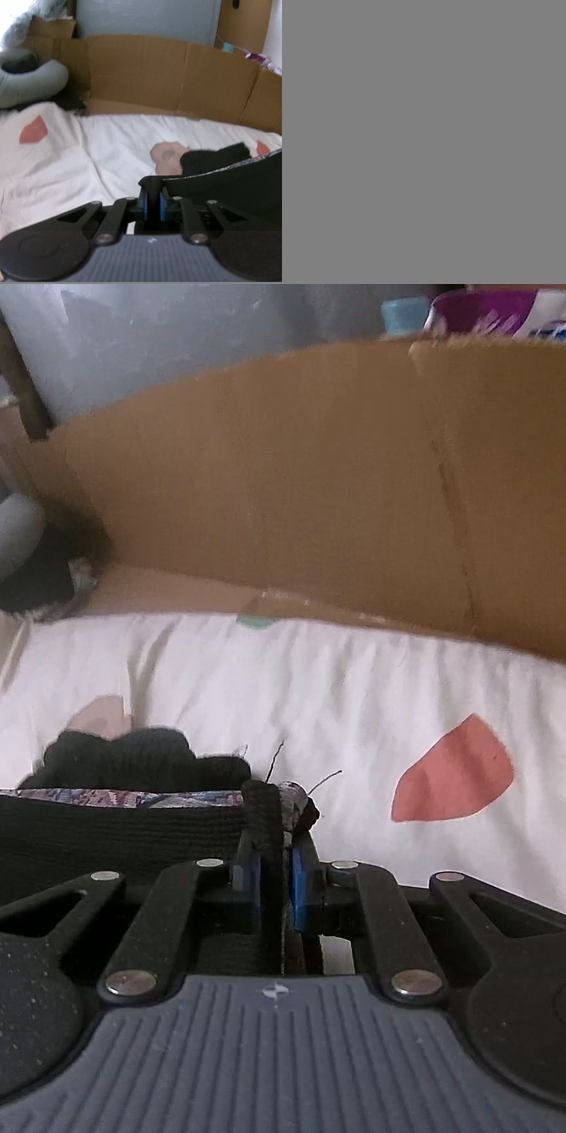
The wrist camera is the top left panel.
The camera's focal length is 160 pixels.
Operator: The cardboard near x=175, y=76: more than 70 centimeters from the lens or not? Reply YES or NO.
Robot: NO
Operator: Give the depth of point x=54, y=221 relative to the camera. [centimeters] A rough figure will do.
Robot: approximately 6 centimeters
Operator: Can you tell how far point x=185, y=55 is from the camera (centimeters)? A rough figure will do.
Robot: approximately 36 centimeters
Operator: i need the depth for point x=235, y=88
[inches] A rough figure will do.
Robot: approximately 14 inches
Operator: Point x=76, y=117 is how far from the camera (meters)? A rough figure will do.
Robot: approximately 0.36 meters
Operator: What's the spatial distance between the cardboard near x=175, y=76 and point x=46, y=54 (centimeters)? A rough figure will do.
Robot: approximately 45 centimeters
